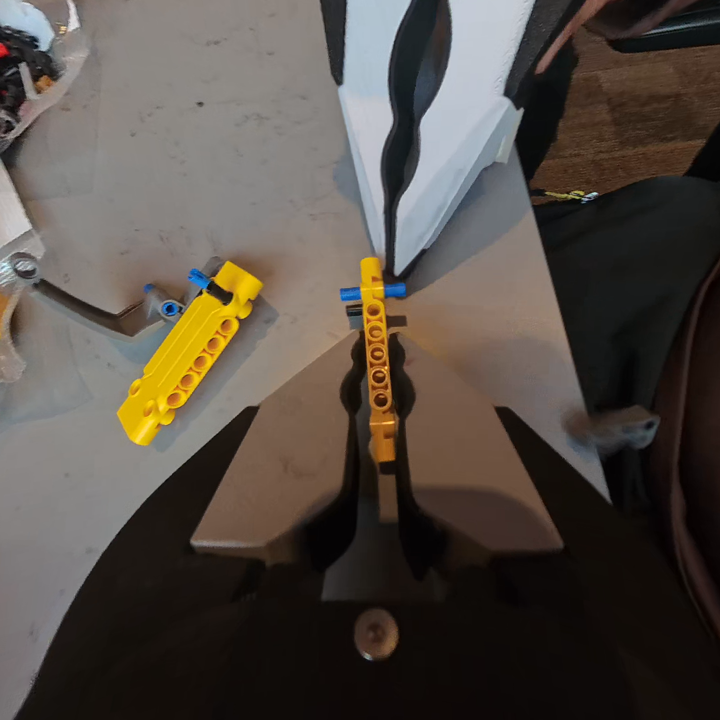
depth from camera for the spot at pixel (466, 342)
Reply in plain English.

Looks like 15.2 cm.

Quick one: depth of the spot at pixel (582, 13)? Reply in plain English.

It's 12.1 cm away.

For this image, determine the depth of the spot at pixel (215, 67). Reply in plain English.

Depth: 19.6 cm.

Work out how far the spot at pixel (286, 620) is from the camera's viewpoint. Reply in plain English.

Roughly 5.1 cm.

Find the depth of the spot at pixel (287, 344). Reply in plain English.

Its depth is about 15.8 cm.

